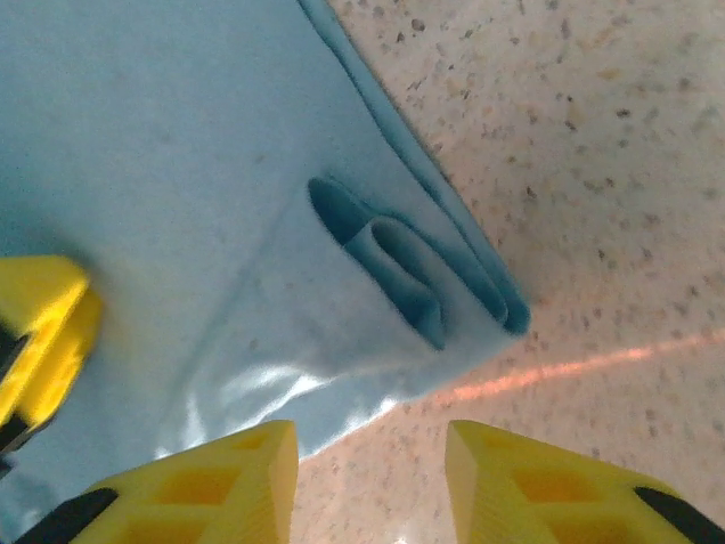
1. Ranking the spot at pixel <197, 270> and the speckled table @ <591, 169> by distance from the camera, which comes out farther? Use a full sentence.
Between the spot at pixel <197, 270> and the speckled table @ <591, 169>, the object deeper in the scene is the spot at pixel <197, 270>.
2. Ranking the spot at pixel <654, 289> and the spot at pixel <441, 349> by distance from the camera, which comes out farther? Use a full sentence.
Between the spot at pixel <654, 289> and the spot at pixel <441, 349>, the object deeper in the scene is the spot at pixel <441, 349>.
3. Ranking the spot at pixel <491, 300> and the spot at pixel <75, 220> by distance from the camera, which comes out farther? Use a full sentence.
Between the spot at pixel <491, 300> and the spot at pixel <75, 220>, the object deeper in the scene is the spot at pixel <75, 220>.
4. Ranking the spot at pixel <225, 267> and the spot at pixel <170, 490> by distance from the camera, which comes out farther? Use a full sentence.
Between the spot at pixel <225, 267> and the spot at pixel <170, 490>, the object deeper in the scene is the spot at pixel <225, 267>.
